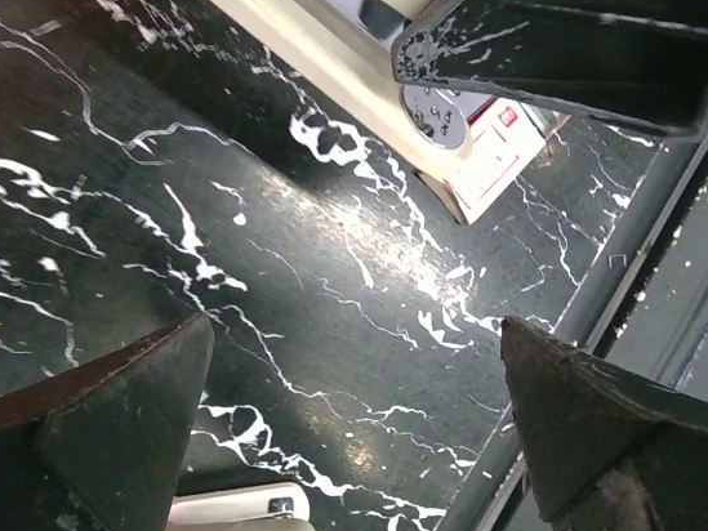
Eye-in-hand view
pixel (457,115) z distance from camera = 17 centimetres
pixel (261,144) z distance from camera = 26 centimetres
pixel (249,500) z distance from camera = 26 centimetres
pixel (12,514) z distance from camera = 7 centimetres
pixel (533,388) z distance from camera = 12 centimetres
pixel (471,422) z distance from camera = 30 centimetres
